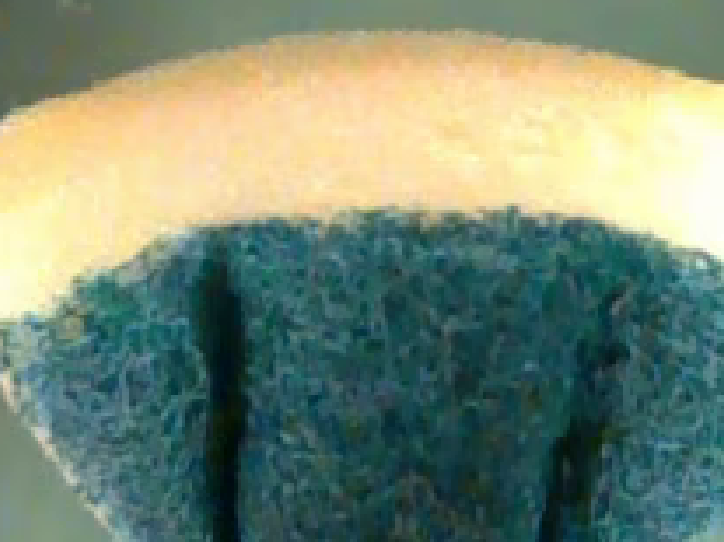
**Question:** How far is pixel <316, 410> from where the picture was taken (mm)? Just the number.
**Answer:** 69

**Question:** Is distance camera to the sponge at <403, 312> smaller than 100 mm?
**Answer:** Yes

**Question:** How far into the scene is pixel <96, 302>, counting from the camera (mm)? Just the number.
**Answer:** 66

